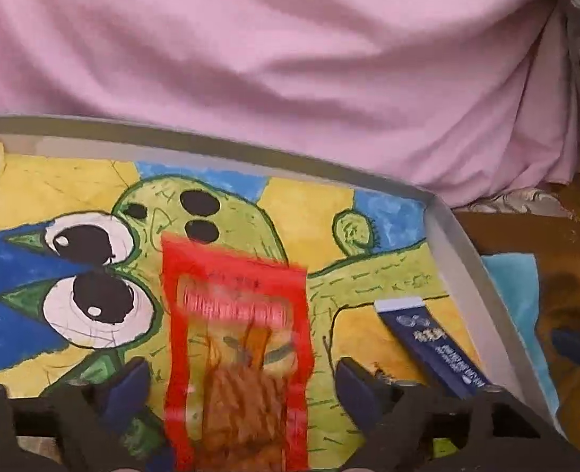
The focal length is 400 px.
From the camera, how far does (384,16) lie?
0.273 m

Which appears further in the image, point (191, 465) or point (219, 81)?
point (219, 81)

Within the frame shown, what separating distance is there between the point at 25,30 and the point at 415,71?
301mm

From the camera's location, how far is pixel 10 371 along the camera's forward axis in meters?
0.129

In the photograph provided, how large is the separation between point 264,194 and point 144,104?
0.340 feet

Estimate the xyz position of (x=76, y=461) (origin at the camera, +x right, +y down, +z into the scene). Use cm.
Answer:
(-3.9, 4.1, 5.7)

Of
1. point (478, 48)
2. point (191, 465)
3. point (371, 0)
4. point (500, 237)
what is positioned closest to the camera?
point (191, 465)

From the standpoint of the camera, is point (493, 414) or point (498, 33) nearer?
point (493, 414)

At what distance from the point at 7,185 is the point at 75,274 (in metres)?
0.082

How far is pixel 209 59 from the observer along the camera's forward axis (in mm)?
243

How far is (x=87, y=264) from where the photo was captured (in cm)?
18.2

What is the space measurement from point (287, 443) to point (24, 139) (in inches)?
9.11

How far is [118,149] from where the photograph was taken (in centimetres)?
23.3

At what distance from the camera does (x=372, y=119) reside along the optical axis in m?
0.315

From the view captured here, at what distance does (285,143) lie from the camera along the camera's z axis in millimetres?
294

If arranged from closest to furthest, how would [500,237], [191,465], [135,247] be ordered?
1. [191,465]
2. [135,247]
3. [500,237]

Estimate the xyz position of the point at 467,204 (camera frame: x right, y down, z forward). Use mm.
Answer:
(179, -34, 371)

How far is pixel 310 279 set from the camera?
231 millimetres

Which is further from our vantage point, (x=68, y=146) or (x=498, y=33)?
(x=498, y=33)

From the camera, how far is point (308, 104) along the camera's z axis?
0.285m

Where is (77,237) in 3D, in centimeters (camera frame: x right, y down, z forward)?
(-11.3, -0.1, 19.1)

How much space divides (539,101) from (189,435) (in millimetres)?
487

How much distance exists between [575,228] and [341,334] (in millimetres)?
269
